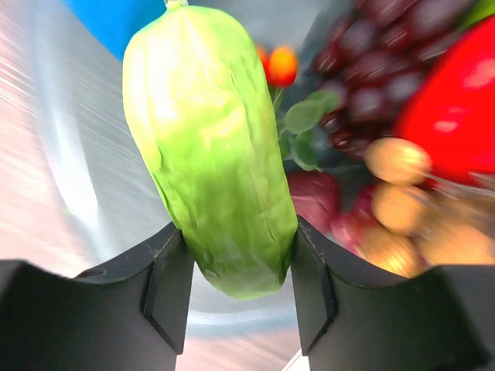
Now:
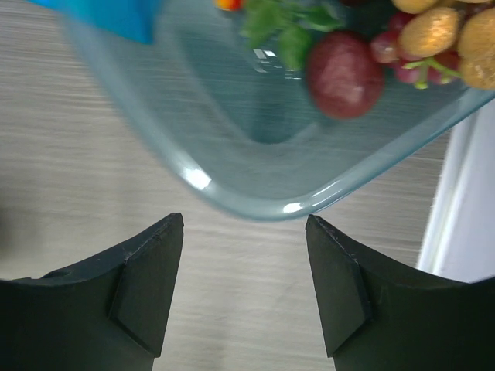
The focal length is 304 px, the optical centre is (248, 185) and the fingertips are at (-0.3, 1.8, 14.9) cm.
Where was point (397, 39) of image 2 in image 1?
[358, 233]
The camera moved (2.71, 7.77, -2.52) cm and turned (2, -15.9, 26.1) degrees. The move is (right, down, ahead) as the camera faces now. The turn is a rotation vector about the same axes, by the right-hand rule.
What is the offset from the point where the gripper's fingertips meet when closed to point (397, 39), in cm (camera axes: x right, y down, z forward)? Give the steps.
Match in image 1: (358, 233)
Lens distortion: small
Corrected for the turn = (358, 233) rotated by (-2, 15.9, -26.1) degrees = (480, 169)
Shift in y = 169 - 39 = 130 px
Pixels from centre = 169 - 185 = -16 px
Depth = (focal length * move down - pixels from centre * move ahead) / shift = (304 * 7.77 - (-16) * (-2.52)) / 130 = (2362.08 - 40.32) / 130 = 2321.76 / 130 = 17.9 cm
Right of the camera = (x - centre x) * depth / focal length = (397 - 248) * 17.9 / 304 = 8.8 cm
Down from the camera = (y - centre y) * depth / focal length = (39 - 185) * 17.9 / 304 = -8.6 cm
From the fingertips = (right, down, depth) - fingertips = (8.8, -8.6, 17.9) - (-0.3, 1.8, 14.9) = (9.1, -10.4, 3.0) cm
Between the fingers? no
